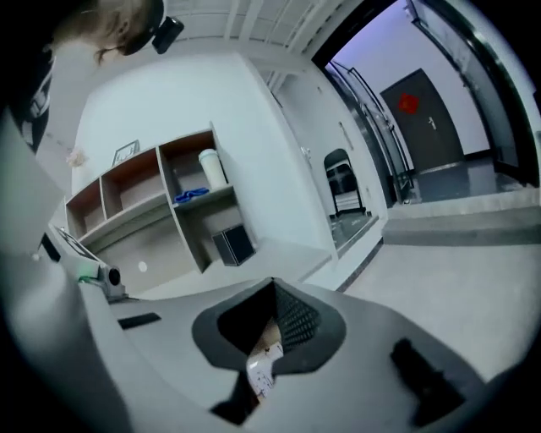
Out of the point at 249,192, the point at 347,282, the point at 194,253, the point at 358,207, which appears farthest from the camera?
the point at 358,207

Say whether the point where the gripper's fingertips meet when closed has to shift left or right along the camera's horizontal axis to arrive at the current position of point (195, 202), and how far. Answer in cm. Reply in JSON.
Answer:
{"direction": "left", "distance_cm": 31.4}

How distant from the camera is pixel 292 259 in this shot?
0.287m

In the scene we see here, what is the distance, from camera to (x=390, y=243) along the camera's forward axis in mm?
1096

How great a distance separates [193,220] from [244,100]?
0.824 metres

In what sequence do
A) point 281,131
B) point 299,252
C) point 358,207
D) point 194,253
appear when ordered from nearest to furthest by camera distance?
1. point 299,252
2. point 194,253
3. point 281,131
4. point 358,207

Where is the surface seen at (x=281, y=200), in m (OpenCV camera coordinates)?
(0.046, -0.089, 0.713)

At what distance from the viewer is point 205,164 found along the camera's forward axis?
488 mm

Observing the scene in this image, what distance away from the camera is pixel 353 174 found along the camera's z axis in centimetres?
148.3

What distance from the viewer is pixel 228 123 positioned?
0.618 m

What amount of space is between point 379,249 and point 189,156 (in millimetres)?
1800

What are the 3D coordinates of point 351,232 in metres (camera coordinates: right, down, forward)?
(0.802, 0.160, 1.195)

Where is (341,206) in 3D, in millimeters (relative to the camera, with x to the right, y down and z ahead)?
(1069, -156, 1854)

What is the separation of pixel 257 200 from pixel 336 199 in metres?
1.649

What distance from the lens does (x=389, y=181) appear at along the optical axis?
1.246 meters

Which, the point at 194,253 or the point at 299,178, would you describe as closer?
the point at 194,253

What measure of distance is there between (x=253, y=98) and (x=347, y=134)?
3.477ft

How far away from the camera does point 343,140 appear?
1.222 metres

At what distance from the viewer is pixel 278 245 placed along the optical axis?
0.428m

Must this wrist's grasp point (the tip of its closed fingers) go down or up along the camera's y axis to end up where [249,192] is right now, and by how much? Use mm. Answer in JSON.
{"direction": "up", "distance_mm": 179}

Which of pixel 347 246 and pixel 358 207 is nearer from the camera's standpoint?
pixel 347 246

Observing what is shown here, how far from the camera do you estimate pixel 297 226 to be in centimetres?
74.2

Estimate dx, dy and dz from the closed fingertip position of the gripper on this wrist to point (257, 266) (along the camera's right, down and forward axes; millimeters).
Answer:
(-36, 80, 216)

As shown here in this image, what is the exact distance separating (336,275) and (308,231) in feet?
1.427

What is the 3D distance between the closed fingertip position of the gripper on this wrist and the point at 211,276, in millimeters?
346

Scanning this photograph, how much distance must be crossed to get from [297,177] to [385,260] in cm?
115.4

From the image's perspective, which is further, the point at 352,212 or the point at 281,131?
the point at 352,212
